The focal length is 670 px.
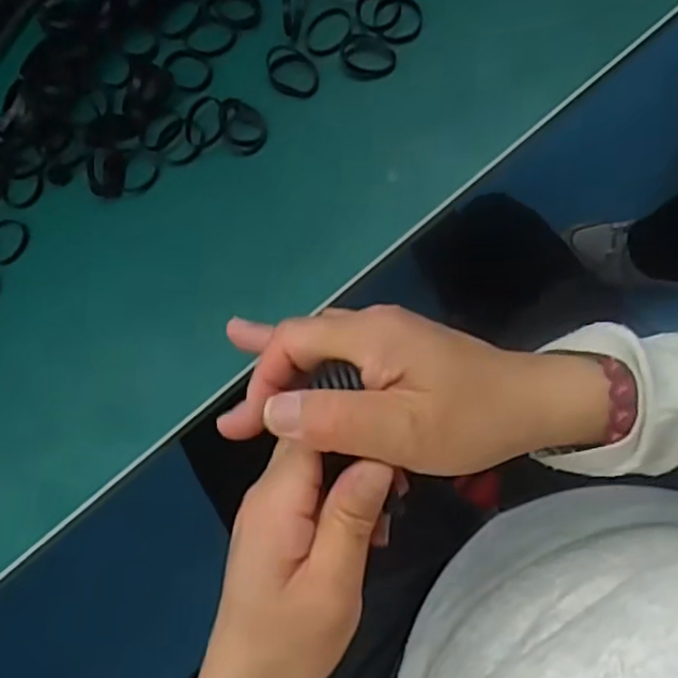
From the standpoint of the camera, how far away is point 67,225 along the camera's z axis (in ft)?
1.25

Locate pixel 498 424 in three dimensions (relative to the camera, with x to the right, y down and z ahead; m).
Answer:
(0.059, 0.031, 0.249)

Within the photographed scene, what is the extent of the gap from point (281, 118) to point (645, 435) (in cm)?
24.4

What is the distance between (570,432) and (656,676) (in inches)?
4.14

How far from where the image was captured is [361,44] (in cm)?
36.6

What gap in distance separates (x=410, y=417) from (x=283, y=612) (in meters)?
0.08

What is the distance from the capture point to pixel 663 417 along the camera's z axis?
0.813 ft

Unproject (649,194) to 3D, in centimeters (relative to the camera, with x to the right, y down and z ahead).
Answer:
(42.0, -19.6, 91.0)

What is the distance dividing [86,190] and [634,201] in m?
0.77

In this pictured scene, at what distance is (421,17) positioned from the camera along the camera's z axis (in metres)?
0.36

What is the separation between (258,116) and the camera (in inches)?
14.51

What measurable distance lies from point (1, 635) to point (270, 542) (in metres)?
0.99

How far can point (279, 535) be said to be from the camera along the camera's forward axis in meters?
0.25

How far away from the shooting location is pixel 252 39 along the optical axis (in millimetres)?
375

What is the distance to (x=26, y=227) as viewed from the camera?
1.257ft

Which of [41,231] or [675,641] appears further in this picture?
[41,231]

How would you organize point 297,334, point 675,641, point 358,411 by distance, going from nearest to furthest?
point 675,641 → point 358,411 → point 297,334

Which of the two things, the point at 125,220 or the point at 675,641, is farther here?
the point at 125,220

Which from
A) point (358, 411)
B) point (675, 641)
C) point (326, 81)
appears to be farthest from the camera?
point (326, 81)

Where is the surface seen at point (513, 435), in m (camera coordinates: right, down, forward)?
(0.066, 0.037, 0.254)

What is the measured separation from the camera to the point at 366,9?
1.208 ft

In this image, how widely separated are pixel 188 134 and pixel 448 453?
23.5cm

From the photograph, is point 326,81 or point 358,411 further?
point 326,81
